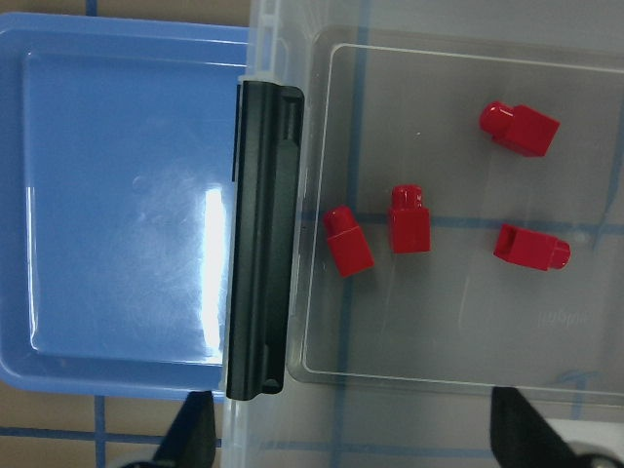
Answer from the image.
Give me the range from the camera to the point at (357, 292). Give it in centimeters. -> 43 cm
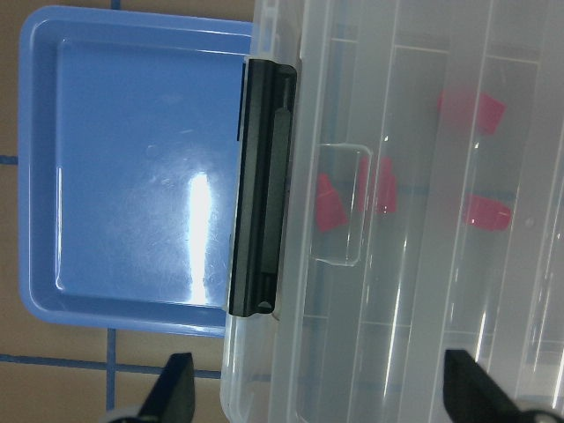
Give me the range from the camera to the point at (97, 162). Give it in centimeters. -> 45 cm
